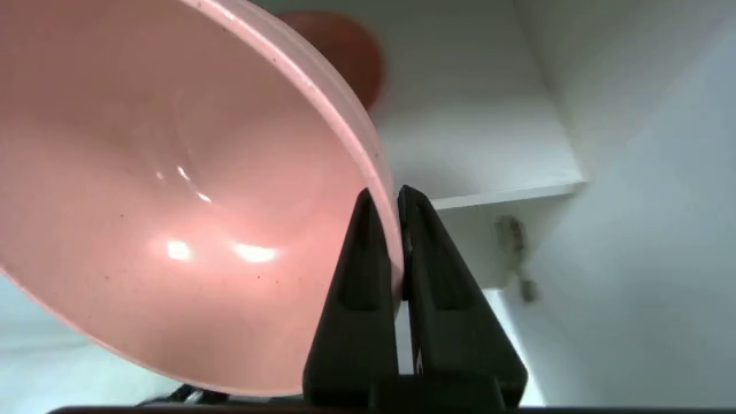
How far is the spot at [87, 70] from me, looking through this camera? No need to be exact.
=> about 122 mm
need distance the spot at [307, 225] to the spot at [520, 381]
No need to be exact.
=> about 103 mm
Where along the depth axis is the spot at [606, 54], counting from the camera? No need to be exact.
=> about 197 mm
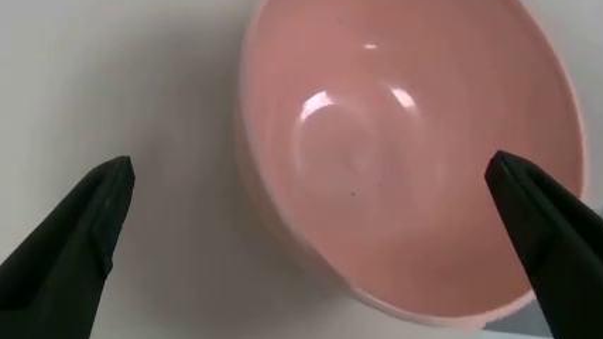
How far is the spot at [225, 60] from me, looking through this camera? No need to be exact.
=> about 216 mm
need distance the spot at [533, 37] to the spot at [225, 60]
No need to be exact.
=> about 131 mm
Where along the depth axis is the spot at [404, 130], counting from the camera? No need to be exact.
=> about 222 mm
